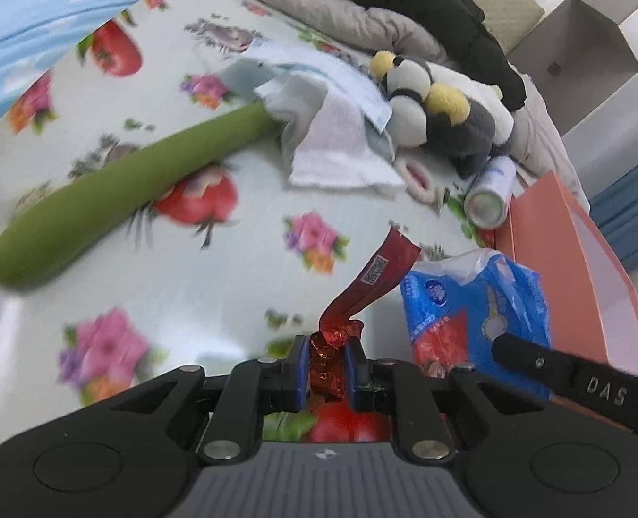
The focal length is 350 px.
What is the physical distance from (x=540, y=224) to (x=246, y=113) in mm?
355

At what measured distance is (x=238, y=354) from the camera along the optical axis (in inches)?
7.51

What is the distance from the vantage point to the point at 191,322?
18.6 centimetres

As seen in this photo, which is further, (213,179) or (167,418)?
(213,179)

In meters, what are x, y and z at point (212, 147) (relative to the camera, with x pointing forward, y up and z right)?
(0.237, 0.080, -0.077)

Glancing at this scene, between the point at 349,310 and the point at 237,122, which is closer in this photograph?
the point at 349,310

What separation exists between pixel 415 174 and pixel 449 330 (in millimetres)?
240

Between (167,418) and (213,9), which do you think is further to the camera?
(213,9)

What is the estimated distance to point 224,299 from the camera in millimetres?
204

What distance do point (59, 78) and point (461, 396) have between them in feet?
0.944

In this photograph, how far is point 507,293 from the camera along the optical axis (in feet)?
0.647

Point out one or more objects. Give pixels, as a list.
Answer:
- crumpled red foil wrapper [366, 278]

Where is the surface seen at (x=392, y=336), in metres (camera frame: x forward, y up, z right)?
(0.258, -0.058, 0.055)

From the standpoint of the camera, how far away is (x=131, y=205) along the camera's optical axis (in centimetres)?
18.7

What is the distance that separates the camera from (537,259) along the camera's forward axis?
1.115 ft

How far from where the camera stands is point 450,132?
0.383 metres

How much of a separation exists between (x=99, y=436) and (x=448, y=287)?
0.713 feet

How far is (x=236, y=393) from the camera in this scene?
3.19 inches
